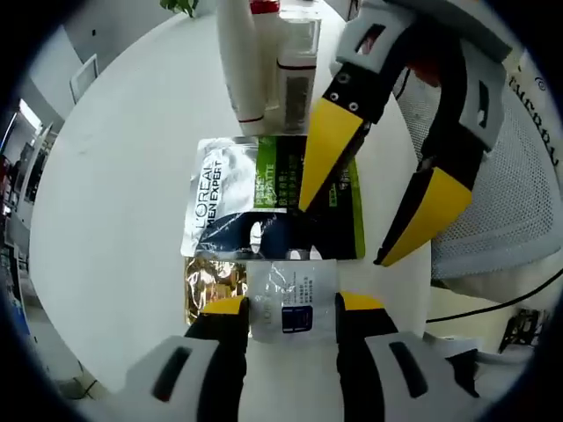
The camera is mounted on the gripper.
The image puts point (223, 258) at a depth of 144 millimeters.
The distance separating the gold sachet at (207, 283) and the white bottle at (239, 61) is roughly 167 millimeters.
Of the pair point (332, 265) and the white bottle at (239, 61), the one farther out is point (332, 265).
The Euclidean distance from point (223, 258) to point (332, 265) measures 87 millimeters.
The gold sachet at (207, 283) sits 138 millimeters from the camera.
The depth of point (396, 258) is 67 millimeters.
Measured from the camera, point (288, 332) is 111 millimeters away.
